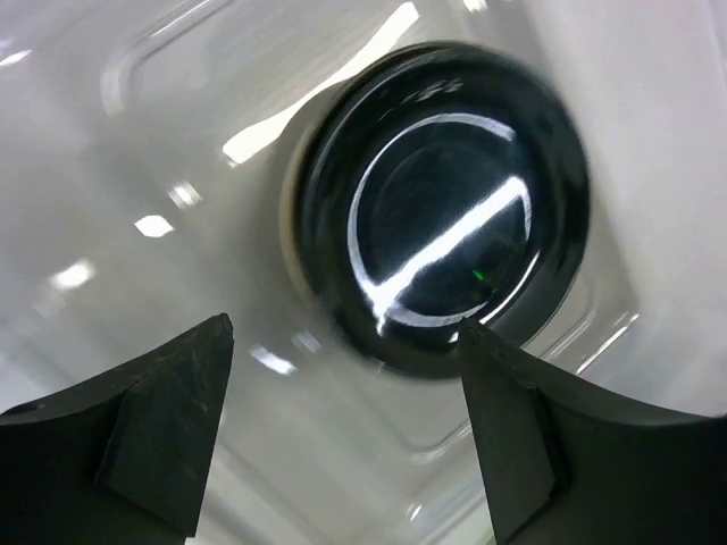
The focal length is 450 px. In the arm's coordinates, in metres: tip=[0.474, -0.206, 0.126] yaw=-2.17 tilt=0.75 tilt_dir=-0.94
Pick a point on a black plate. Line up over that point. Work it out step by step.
Black plate: pixel (443, 204)
Going straight down, the gripper lands at: (314, 292)
Error right in the picture ~ 0.061 m
Error up in the picture ~ 0.039 m
Picture right, in the arm's axes = (cos(yaw), sin(yaw)) = (cos(-2.17), sin(-2.17)) = (-0.564, -0.826)
Picture up, in the arm's axes = (-sin(yaw), cos(yaw)) = (0.826, -0.564)
Move = error right * picture right + error up * picture up = 0.061 * (-0.564, -0.826) + 0.039 * (0.826, -0.564) = (-0.002, -0.072) m
Target = tip + move = (0.474, -0.206) + (-0.002, -0.072) = (0.472, -0.278) m
Length of the move = sqrt((-0.002)**2 + (-0.072)**2) = 0.072 m
Lined up already (within 0.02 m)? 0.072 >= 0.02, so no
